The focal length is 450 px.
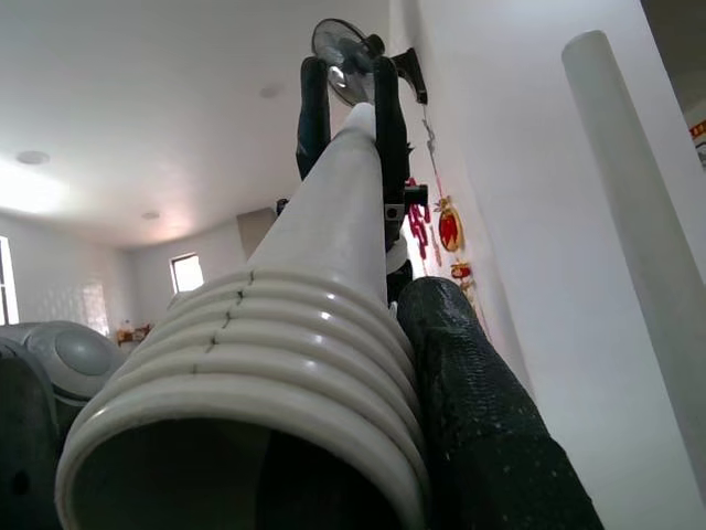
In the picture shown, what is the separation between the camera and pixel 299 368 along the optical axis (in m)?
0.061

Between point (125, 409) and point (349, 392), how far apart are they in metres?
0.030

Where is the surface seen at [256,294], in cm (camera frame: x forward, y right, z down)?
(6.6, -1.4, 0.5)

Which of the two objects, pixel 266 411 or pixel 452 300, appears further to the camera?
pixel 452 300

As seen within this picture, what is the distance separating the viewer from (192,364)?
0.062 metres

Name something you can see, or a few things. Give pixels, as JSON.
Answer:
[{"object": "ceiling fan", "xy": [337, 45]}]

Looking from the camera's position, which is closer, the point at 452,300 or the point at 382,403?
the point at 382,403

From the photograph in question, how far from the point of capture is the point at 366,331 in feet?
0.213

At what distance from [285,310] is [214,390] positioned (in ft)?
0.047

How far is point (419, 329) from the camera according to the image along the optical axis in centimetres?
7.4

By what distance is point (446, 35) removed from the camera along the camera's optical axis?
2.945ft

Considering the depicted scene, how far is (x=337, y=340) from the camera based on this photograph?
64 mm

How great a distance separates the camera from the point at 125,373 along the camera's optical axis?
6.6 centimetres

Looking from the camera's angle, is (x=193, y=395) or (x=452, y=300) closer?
(x=193, y=395)

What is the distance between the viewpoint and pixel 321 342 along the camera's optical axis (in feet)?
0.207

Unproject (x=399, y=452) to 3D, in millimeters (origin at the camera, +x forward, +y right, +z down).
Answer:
(60, 7, 26)
